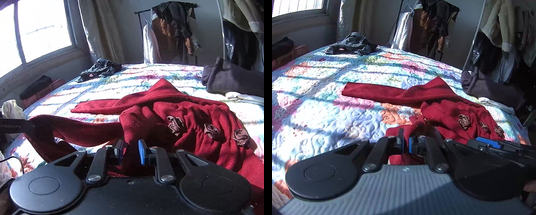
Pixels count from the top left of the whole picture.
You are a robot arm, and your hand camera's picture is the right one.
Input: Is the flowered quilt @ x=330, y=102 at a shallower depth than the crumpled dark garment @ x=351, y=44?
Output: Yes.
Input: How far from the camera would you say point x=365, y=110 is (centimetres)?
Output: Approximately 33.8 cm.
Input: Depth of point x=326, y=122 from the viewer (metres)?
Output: Approximately 0.271 m.
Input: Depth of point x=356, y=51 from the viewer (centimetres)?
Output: Approximately 66.1 cm.
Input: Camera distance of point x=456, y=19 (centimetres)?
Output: Approximately 98.3 cm.
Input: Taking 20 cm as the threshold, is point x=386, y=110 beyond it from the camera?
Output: Yes.
